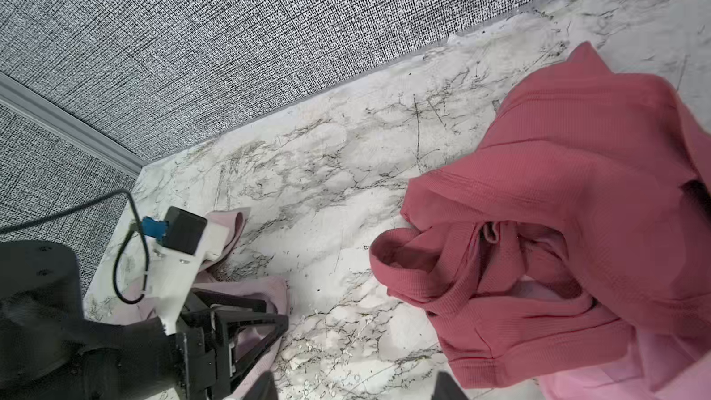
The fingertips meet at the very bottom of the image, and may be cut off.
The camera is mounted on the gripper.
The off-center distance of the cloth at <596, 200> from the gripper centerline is 14.0 cm to the right.
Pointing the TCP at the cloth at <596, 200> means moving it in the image up.
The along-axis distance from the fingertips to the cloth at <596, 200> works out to 9.5 cm.
